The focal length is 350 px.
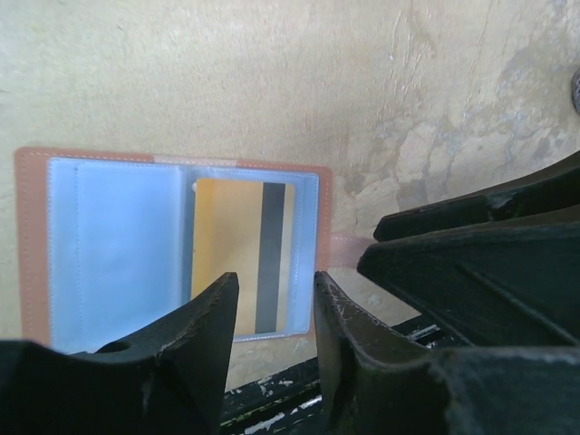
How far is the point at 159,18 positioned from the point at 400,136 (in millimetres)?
154

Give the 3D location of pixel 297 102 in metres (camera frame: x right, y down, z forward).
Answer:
(0.002, -0.068, 0.204)

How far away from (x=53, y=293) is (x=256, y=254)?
10.5cm

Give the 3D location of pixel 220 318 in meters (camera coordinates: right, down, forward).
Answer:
(-0.023, 0.030, 0.108)

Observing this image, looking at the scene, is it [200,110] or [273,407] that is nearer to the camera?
[200,110]

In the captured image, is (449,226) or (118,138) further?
(118,138)

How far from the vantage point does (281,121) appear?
20.2 centimetres

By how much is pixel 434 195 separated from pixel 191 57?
6.94 inches

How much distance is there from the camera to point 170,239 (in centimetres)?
18.6

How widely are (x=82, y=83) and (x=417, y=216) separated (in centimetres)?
16.9

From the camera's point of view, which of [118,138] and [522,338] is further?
[118,138]

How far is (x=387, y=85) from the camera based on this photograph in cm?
22.2

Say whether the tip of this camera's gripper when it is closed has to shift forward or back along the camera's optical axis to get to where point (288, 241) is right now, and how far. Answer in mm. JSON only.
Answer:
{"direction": "forward", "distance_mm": 63}

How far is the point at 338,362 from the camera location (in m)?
0.076

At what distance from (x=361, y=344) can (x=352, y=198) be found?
0.514ft

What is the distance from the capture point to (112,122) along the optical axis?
173 millimetres

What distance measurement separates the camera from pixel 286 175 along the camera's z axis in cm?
20.6

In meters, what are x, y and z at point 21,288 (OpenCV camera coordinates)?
(-0.132, 0.033, 0.169)

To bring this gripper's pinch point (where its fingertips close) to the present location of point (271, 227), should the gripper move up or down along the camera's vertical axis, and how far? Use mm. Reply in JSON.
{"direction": "up", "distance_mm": 21}

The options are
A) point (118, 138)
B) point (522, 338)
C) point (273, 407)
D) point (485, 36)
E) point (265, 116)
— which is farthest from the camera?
point (485, 36)

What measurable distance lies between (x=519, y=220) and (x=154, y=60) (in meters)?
0.176

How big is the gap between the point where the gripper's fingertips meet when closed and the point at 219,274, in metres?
0.060

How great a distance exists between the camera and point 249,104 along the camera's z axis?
19.5cm

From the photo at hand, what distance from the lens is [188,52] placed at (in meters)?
0.181

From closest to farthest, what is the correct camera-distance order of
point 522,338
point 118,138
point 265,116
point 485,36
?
point 522,338
point 118,138
point 265,116
point 485,36

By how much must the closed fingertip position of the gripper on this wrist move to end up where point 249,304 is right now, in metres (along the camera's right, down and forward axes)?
(-0.018, 0.025, 0.060)

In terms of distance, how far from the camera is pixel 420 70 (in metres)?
0.228
